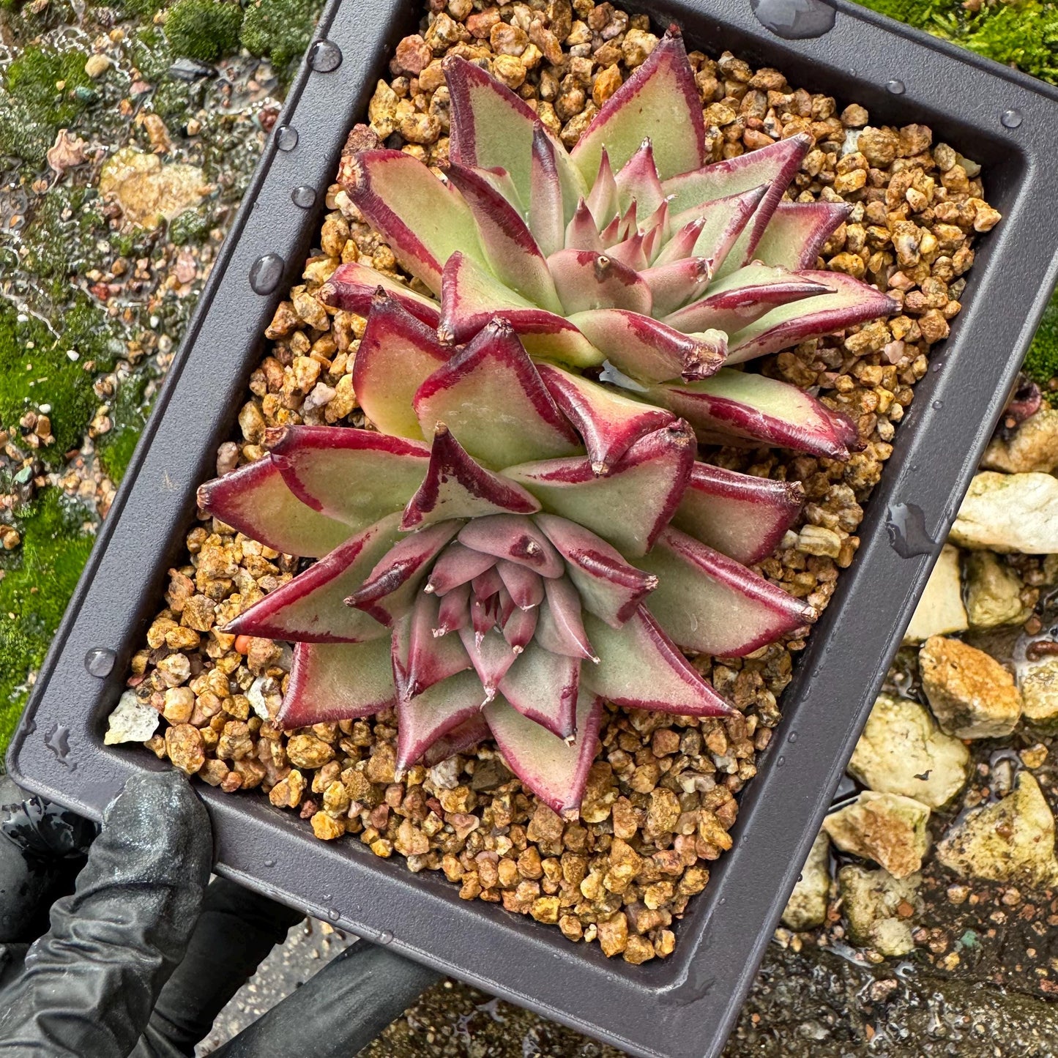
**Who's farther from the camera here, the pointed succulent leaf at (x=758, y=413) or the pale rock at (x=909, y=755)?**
pale rock

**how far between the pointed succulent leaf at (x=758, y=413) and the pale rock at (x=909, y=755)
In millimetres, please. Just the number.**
166

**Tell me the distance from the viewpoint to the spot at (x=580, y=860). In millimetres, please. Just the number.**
343

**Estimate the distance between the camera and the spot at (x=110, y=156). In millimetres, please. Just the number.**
422

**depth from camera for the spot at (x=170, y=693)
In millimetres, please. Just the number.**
346

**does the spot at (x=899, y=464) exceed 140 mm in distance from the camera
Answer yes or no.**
yes

